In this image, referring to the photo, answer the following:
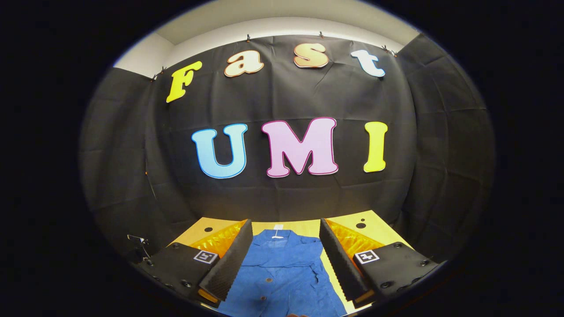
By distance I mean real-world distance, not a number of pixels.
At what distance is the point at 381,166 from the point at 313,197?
44.5 centimetres

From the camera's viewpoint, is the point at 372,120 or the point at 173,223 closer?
the point at 372,120

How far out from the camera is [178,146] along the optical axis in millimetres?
667

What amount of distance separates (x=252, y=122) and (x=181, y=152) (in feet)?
1.58

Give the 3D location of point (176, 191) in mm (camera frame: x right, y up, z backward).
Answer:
(-694, -218, -698)

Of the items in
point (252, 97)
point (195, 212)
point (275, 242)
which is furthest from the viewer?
point (195, 212)

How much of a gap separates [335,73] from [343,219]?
0.92 m

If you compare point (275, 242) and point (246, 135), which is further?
point (246, 135)

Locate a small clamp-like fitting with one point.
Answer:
(139,246)

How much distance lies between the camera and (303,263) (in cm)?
39.1

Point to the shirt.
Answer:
[282, 273]

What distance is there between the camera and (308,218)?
75.9 cm

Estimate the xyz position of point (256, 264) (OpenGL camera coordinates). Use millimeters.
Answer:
(-102, -428, -379)

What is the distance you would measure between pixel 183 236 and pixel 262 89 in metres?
1.00

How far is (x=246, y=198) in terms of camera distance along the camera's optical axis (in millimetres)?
745

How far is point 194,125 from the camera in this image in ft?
2.14

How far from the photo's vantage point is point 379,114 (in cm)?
60.7

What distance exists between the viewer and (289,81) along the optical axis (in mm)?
598

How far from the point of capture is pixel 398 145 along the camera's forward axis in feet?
2.07
